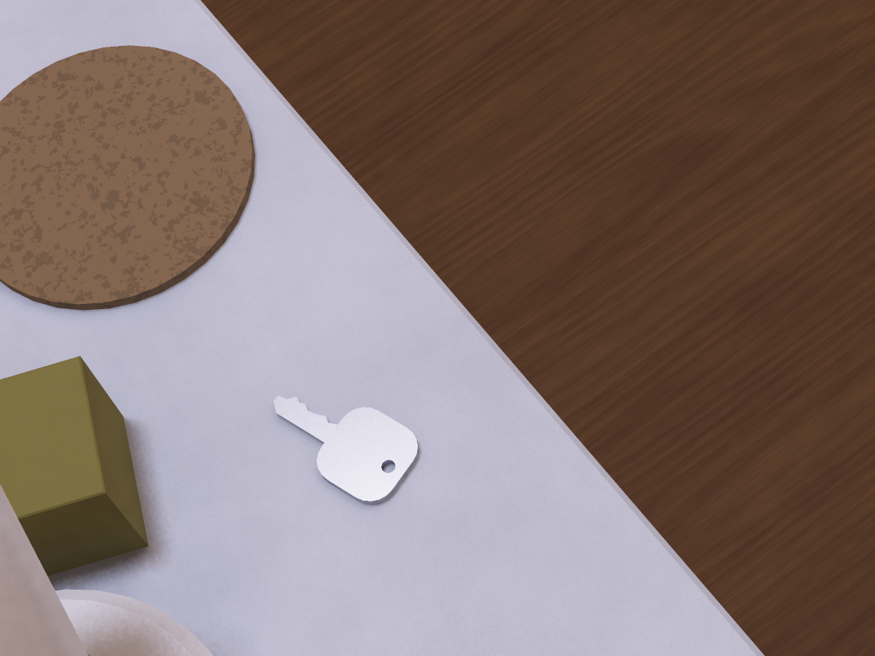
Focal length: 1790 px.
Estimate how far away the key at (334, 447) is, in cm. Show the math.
Physical size ≈ 2.1 cm
Opposite edges: (320, 471), (359, 408)
Size in the image = √((359 − 320)² + (471 − 408)²) = 74 px
Depth = focal length × physical size / size in the image = 1790 × 2.1 / 74 = 50.8 cm
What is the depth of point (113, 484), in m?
0.484
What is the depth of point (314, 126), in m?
1.638
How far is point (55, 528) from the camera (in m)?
0.481
